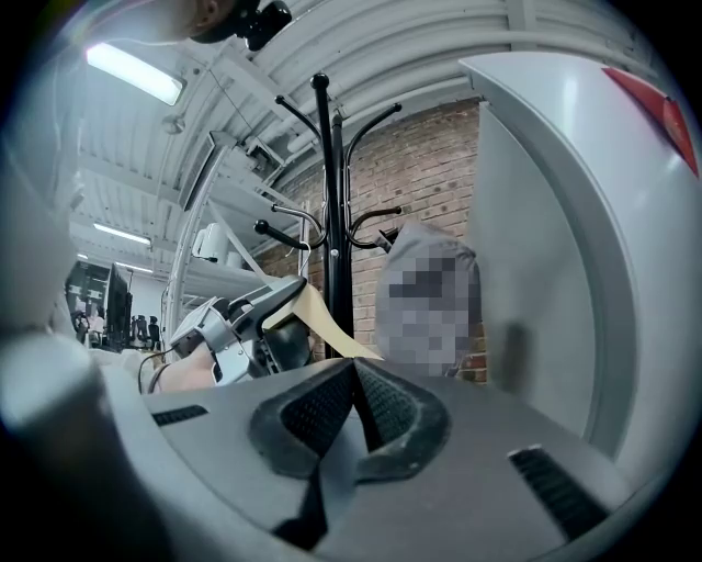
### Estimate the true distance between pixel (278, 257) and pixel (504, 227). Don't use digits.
fifty-three inches

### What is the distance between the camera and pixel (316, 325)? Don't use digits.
eight inches

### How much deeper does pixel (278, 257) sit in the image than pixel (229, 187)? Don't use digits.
twenty-three inches

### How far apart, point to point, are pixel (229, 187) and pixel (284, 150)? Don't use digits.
thirty-four inches

